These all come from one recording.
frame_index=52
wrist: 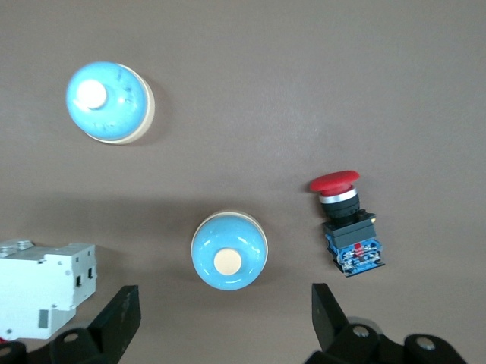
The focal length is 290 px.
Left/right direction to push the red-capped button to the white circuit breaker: left.
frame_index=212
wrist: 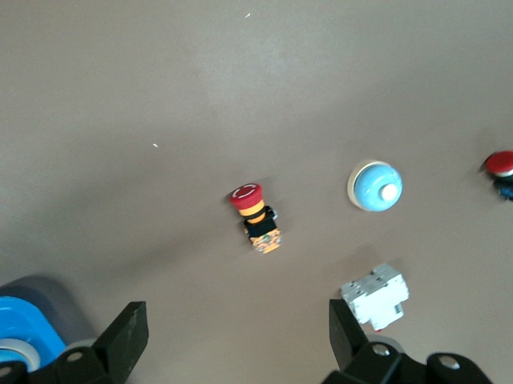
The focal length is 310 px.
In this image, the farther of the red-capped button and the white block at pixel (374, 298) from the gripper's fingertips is the white block.
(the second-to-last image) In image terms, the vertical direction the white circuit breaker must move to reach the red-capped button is up.
